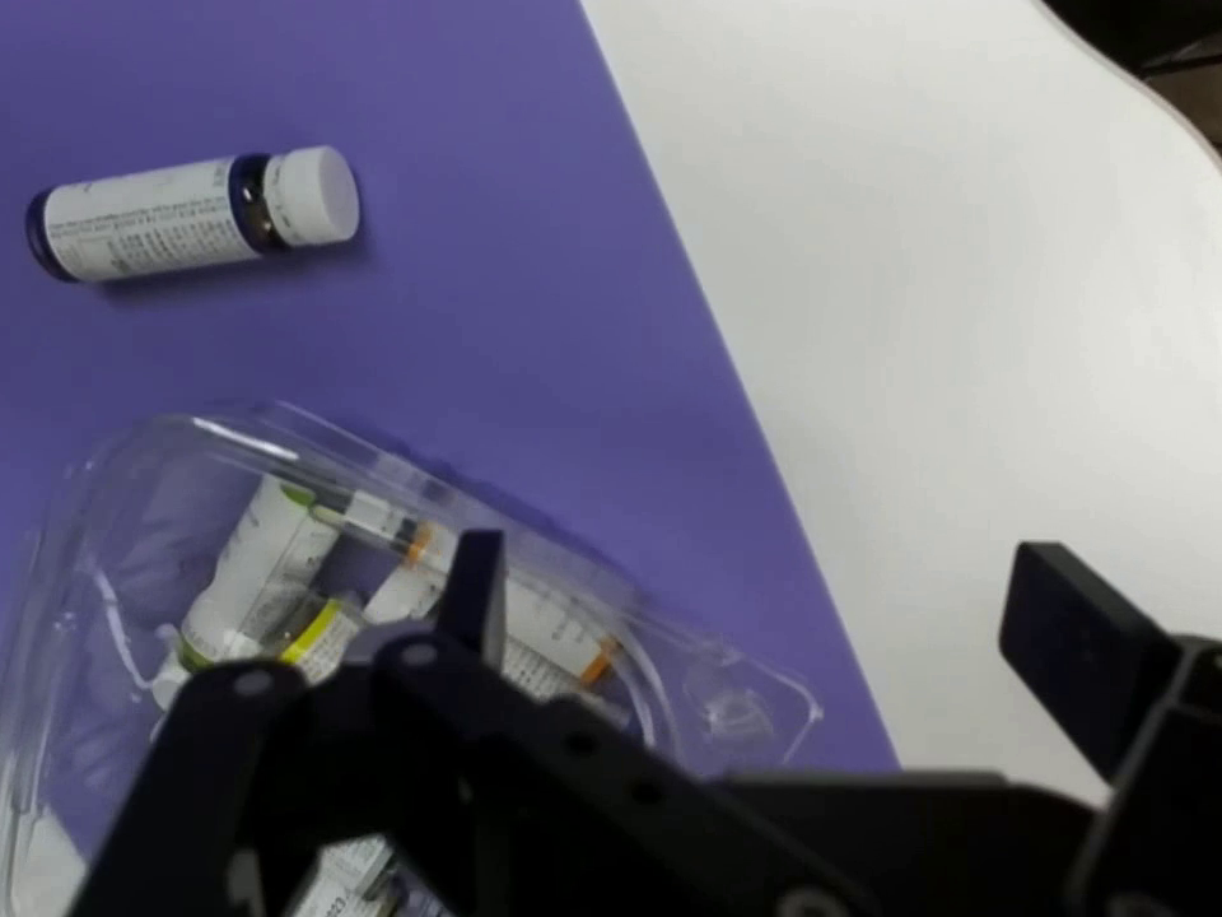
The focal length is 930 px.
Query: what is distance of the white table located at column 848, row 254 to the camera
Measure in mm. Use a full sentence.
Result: In camera coordinates, the white table located at column 848, row 254 has a depth of 217mm.
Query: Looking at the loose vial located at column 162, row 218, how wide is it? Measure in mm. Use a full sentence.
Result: To grasp the loose vial located at column 162, row 218, the gripper must open about 24mm.
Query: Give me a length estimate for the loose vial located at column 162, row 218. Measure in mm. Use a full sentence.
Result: From one end to the other, the loose vial located at column 162, row 218 is roughly 82mm.
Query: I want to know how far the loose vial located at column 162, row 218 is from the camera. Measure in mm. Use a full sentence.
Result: The photo places the loose vial located at column 162, row 218 at a depth of 221mm.
